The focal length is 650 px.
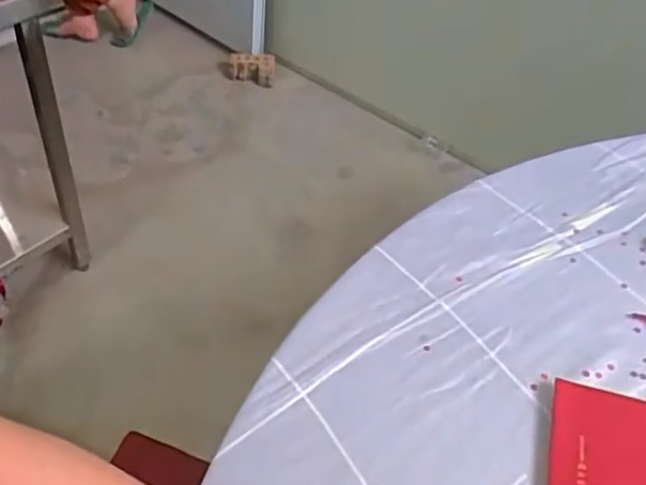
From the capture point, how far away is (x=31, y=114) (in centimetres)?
247.7

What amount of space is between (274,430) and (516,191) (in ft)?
1.355

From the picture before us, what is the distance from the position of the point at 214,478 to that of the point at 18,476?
21.3 cm

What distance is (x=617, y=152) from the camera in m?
0.847

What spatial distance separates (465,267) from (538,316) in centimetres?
8.1

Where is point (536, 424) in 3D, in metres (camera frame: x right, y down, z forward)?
(0.171, 0.148, 0.566)

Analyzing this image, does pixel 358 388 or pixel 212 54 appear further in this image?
pixel 212 54

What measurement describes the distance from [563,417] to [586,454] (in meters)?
0.034

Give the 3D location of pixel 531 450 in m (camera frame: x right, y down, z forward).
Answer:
(0.160, 0.163, 0.547)

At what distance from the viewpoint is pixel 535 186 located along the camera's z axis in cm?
78.9

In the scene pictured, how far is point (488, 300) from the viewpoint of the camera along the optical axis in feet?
2.134

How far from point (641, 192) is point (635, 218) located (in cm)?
5.9

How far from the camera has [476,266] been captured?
0.681 m

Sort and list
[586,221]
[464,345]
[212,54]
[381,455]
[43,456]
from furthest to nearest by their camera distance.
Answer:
[212,54] > [586,221] > [464,345] > [381,455] > [43,456]

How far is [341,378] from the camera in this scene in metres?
0.567

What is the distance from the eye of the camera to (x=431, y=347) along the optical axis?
0.603m

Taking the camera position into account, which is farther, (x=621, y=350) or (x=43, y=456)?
(x=621, y=350)

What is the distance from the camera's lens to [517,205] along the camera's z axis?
75.2cm

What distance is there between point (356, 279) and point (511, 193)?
0.231 meters

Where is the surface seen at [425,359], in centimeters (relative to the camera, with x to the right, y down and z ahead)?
(8.7, 10.2, 59.3)

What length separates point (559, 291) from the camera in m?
0.671

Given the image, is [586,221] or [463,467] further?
[586,221]

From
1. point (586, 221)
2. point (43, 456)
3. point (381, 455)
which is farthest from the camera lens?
point (586, 221)
